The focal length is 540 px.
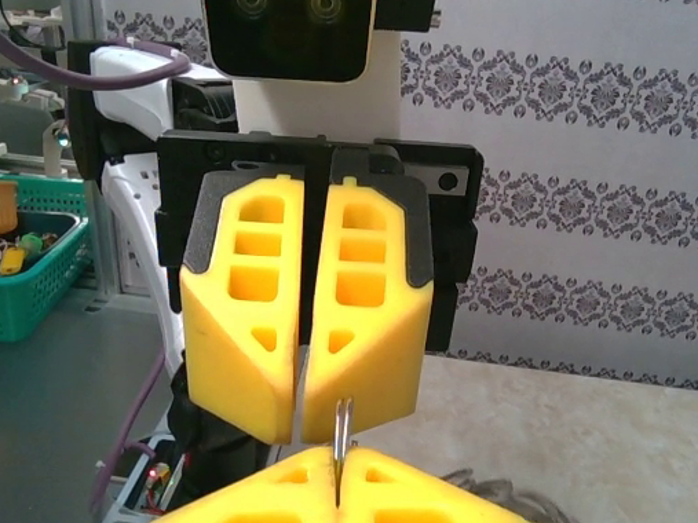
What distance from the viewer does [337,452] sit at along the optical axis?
8.7 cm

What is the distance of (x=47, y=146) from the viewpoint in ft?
3.60

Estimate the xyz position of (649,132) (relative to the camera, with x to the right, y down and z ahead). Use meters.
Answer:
(0.348, -0.149, 0.633)

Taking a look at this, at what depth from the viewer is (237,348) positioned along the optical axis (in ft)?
0.34

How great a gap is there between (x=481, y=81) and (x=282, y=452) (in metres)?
0.46

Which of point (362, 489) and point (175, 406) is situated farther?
point (175, 406)

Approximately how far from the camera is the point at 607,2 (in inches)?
22.81

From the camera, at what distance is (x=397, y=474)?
0.08 metres

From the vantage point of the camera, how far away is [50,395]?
0.57 metres

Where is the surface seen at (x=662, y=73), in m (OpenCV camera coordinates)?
(0.347, -0.208, 0.605)

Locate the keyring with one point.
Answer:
(340,435)

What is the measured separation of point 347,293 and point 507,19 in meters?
0.57

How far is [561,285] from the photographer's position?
0.73 meters

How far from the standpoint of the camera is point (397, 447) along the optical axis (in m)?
0.55

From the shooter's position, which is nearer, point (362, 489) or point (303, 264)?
point (362, 489)

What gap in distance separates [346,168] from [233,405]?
68mm

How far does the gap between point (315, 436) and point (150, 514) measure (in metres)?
0.43

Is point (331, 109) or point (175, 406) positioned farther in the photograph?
point (175, 406)
